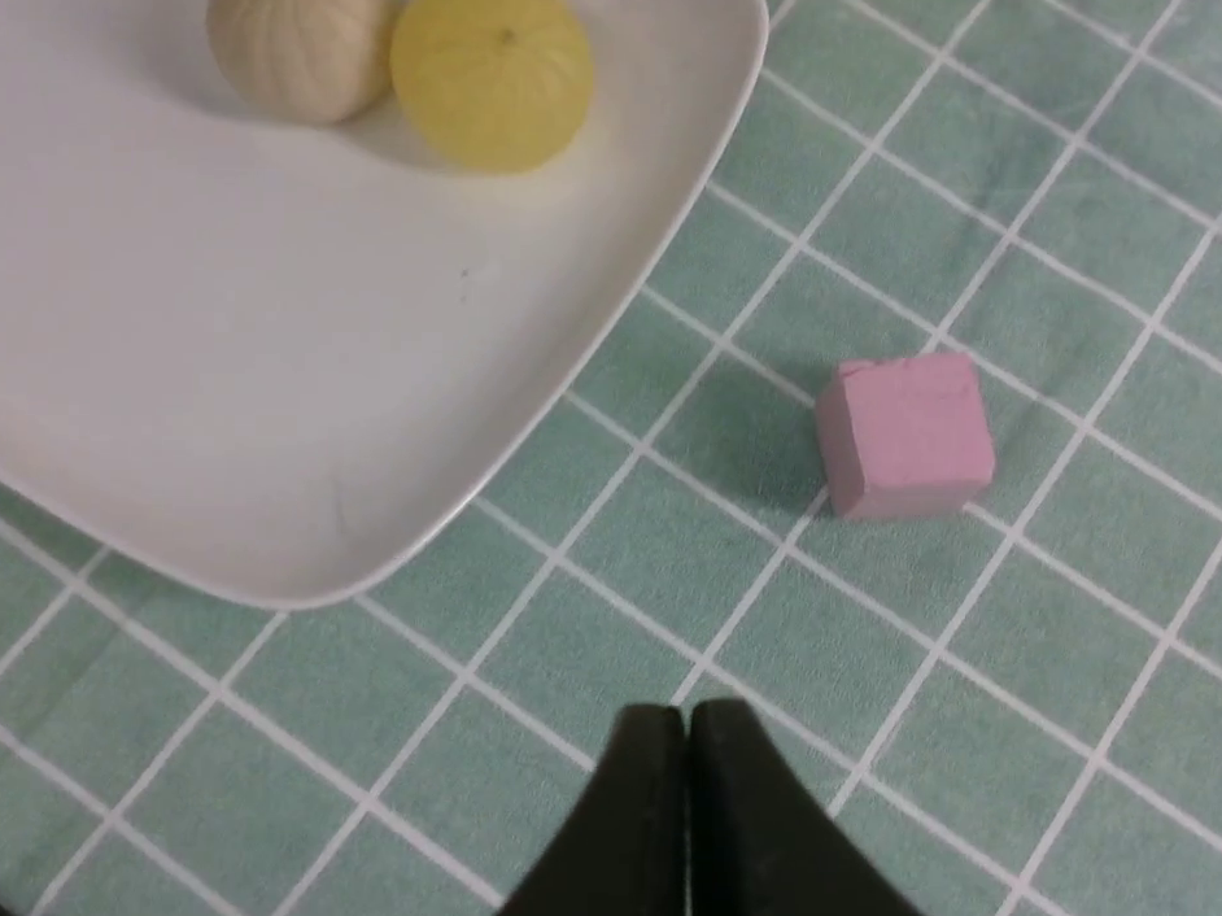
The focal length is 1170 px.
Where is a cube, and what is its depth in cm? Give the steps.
Pixel: (899, 406)
Edges: (820, 445), (987, 429)
Span in pixels = √((987 - 820)² + (445 - 429)²) = 168 px
Physical span ≈ 4.4 cm
Depth = focal length × physical span / span in pixels = 1170 × 4.4 / 168 = 30.6 cm
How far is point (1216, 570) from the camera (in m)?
0.325
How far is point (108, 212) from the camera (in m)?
0.336
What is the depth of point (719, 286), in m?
0.344
